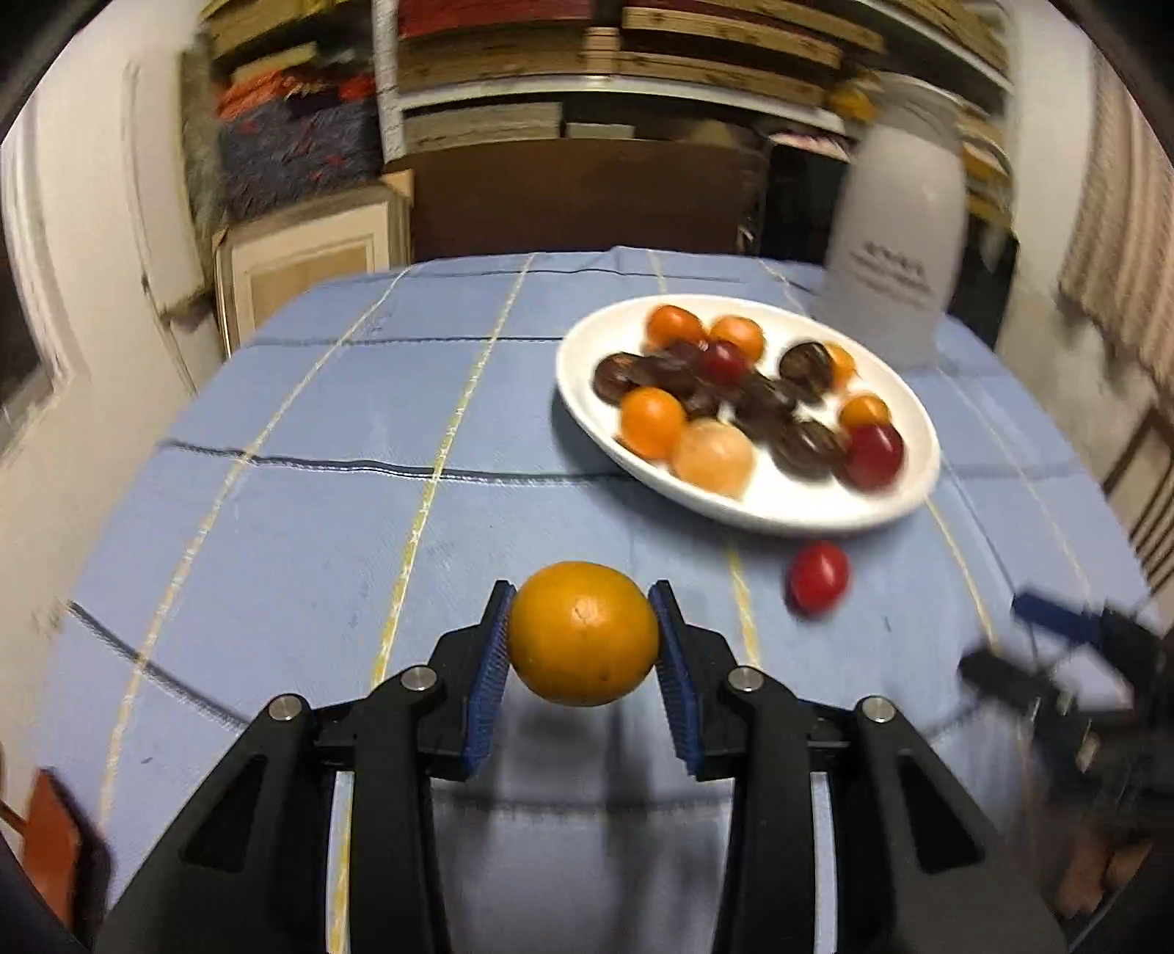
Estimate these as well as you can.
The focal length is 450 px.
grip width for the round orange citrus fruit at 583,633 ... 3.6 cm
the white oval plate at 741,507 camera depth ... 18.1 cm
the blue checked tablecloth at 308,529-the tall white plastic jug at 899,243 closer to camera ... The blue checked tablecloth
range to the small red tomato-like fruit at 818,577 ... 17.3 cm
